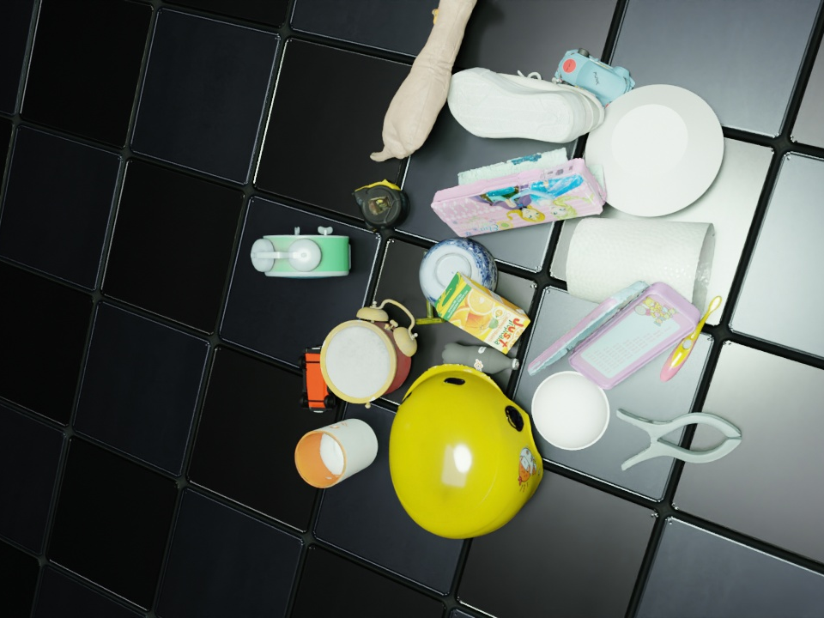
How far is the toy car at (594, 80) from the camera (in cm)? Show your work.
Endpoints: (563, 56), (630, 90)
Actual span ≈ 10.1 cm
Span in the image = √((630 - 563)² + (90 - 56)²) = 75 px
Focal length ≈ 790 px
Distance from the camera = focal length · actual span / span in the image = 790 · 10.1 / 75 = 106.4 cm
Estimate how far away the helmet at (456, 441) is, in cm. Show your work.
Endpoints: (465, 366), (465, 539)
Actual span ≈ 23.5 cm
Span in the image = 539 - 366 = 173 px
Distance from the camera = focal length · actual span / span in the image = 790 · 23.5 / 173 = 107.3 cm
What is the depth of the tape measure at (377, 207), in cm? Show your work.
Endpoints: (373, 182), (394, 226)
Actual span ≈ 7.0 cm
Span in the image = √((394 - 373)² + (226 - 182)²) = 49 px
Distance from the camera = focal length · actual span / span in the image = 790 · 7.0 / 49 = 112.9 cm
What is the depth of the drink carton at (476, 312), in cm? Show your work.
Endpoints: (443, 292), (520, 337)
Actual span ≈ 12.2 cm
Span in the image = √((520 - 443)² + (337 - 292)²) = 89 px
Distance from the camera = focal length · actual span / span in the image = 790 · 12.2 / 89 = 108.3 cm
